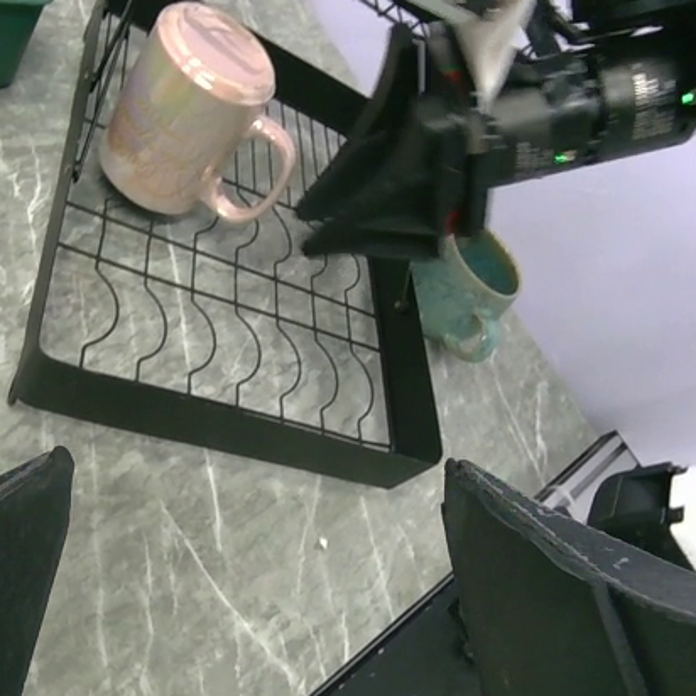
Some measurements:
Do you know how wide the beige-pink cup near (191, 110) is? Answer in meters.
0.123 meters

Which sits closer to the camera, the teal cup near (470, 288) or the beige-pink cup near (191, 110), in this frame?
The beige-pink cup

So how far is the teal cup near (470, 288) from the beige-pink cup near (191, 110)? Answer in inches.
11.2 inches

